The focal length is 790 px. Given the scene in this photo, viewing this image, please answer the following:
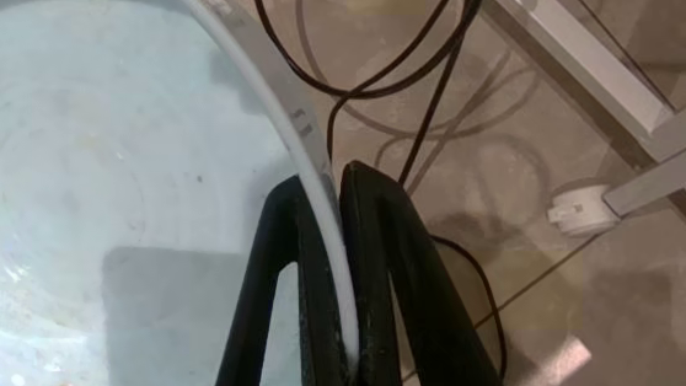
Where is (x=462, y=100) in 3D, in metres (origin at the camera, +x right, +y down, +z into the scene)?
(0.101, -0.079, 0.696)

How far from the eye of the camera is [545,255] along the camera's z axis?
2.193ft

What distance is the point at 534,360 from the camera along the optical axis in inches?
25.50

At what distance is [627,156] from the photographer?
27.20 inches

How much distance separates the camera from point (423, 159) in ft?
2.236

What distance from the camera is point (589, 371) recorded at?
0.648m

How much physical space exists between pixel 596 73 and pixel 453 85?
17.9 cm

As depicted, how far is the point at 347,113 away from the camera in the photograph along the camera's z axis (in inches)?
27.12

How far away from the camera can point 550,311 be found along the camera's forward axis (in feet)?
2.157

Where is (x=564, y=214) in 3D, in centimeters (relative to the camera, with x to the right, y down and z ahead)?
(17.3, 1.8, 64.3)

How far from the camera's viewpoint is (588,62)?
54.0cm

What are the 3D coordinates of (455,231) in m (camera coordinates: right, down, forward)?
(0.092, 0.033, 0.670)

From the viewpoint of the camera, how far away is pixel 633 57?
71.3 centimetres
